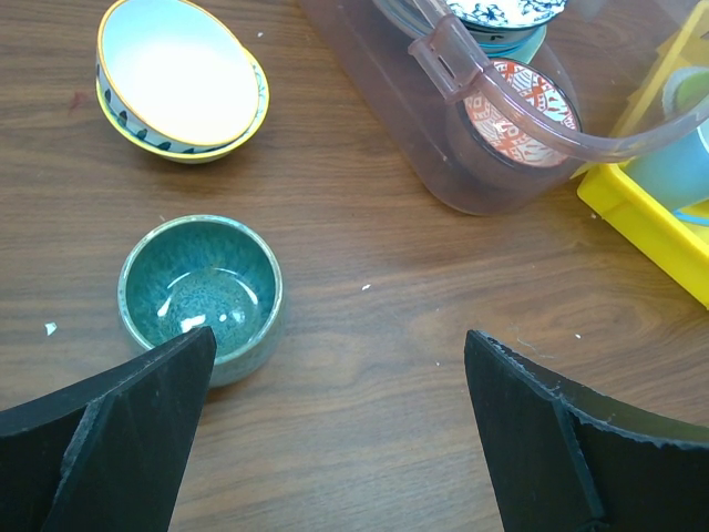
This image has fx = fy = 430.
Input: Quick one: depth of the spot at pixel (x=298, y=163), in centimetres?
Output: 38.9 cm
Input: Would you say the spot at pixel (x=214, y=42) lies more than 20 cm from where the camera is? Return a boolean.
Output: true
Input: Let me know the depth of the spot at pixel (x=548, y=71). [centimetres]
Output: 51.2 cm
